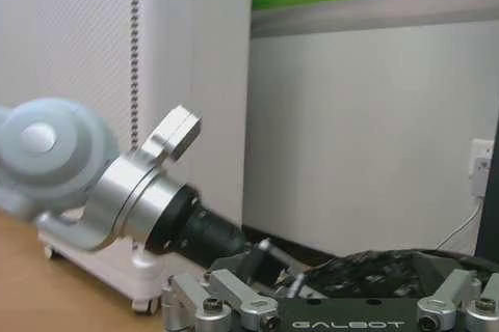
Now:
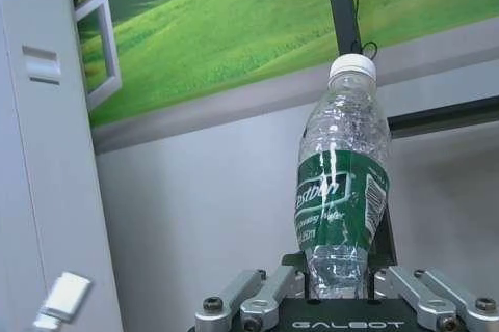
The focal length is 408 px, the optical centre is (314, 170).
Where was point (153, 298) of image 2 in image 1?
[270, 184]
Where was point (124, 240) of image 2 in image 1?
[255, 125]
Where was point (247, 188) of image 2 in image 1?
[384, 100]
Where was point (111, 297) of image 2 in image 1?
[240, 169]
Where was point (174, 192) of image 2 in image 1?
[310, 89]
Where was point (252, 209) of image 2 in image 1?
[383, 122]
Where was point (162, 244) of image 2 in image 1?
[289, 137]
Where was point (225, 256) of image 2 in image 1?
[344, 162]
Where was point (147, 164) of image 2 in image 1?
[291, 57]
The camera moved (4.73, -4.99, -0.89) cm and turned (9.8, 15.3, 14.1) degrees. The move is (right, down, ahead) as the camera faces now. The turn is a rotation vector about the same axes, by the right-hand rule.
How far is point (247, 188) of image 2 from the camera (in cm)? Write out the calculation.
Same point in image 1: (384, 100)
Lens distortion: small
With the camera's turn undone = (384, 100) rotated by (-9.8, -15.3, -14.1) degrees = (265, 169)
Disparity in y = 169 - 188 = -19 px
Pixels from centre = 169 - 170 = -1 px
Depth = (focal length * move down - pixels from centre * move ahead) / disparity = (408 * (-4.99) - (-1) * (-0.89)) / (-19) = (-2035.92 - 0.89) / (-19) = -2036.81 / (-19) = 107.2 cm
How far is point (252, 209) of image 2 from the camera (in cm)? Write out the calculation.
Same point in image 1: (383, 122)
Lens distortion: small
With the camera's turn undone = (383, 122) rotated by (-9.8, -15.3, -14.1) degrees = (269, 190)
Disparity in y = 190 - 209 = -19 px
Pixels from centre = 190 - 170 = 20 px
Depth = (focal length * move down - pixels from centre * move ahead) / disparity = (408 * (-4.99) - 20 * (-0.89)) / (-19) = (-2035.92 - (-17.8)) / (-19) = -2018.12 / (-19) = 106.2 cm
